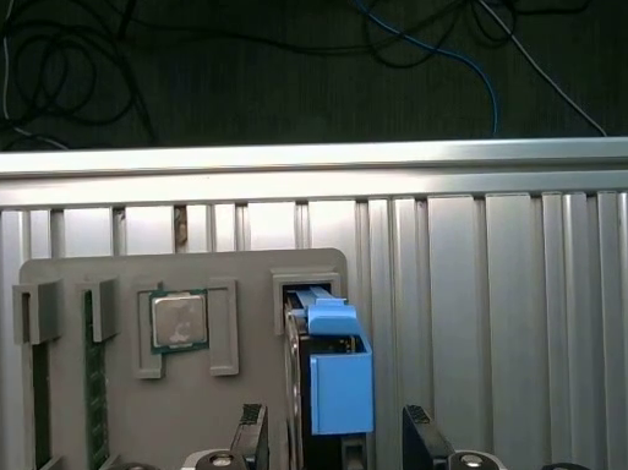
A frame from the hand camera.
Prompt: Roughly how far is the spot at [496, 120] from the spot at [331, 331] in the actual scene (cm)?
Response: 115.1 cm

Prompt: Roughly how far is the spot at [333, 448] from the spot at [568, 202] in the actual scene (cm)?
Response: 25.4 cm

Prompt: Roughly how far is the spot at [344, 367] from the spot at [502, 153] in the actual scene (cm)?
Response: 22.6 cm

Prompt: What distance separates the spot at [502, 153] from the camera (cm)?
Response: 32.5 cm

